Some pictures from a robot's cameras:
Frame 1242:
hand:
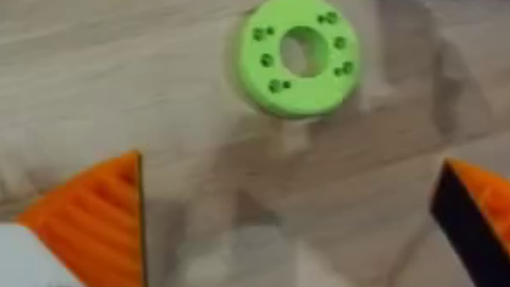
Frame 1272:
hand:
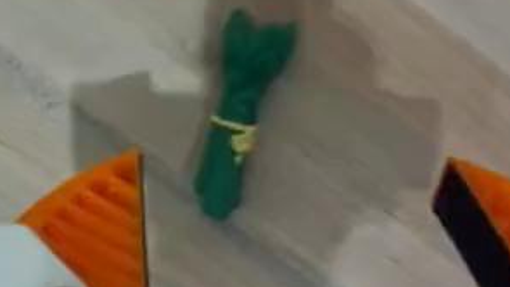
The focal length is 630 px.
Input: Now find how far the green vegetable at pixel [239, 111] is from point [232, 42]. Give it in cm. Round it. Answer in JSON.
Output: {"answer_cm": 3}
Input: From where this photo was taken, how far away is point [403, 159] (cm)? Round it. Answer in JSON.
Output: {"answer_cm": 34}
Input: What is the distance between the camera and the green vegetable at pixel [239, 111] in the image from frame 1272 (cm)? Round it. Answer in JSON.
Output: {"answer_cm": 31}
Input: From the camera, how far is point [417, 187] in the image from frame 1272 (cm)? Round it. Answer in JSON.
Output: {"answer_cm": 35}
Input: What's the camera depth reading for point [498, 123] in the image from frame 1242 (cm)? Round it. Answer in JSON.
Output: {"answer_cm": 52}
